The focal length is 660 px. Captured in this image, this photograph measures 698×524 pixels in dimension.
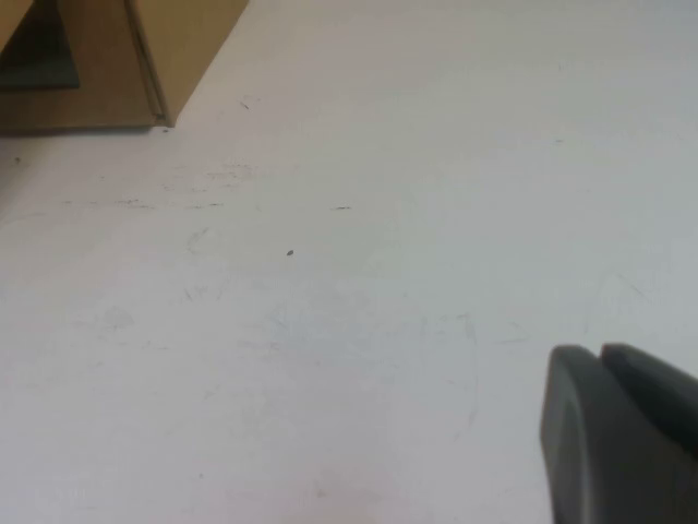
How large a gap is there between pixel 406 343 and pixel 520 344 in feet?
0.14

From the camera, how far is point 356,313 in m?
0.27

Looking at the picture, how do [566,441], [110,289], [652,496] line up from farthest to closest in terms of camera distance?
[110,289] > [566,441] > [652,496]

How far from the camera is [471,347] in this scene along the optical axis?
0.25 metres

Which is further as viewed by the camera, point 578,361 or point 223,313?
point 223,313

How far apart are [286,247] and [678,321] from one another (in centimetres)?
16.5

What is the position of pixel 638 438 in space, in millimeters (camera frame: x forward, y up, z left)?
(83, -21, -37)

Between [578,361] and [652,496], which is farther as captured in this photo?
[578,361]

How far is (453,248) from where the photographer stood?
0.30 metres

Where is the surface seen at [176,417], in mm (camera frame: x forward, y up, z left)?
(237, -53, 59)

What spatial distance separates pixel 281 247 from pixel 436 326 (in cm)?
8.5

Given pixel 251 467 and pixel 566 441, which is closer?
pixel 566 441

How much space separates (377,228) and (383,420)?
0.11m

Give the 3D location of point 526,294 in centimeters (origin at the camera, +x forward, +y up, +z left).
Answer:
(27.2, -1.0, -7.7)

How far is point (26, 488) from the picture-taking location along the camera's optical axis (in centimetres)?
21.9

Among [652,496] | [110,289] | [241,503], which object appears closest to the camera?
[652,496]

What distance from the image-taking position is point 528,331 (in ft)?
0.84

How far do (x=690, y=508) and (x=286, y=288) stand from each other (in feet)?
0.74

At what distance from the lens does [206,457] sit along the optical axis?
223 mm

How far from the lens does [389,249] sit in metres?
0.30

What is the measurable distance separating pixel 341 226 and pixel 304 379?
0.09m

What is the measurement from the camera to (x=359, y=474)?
216mm

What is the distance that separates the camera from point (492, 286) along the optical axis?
0.28 m
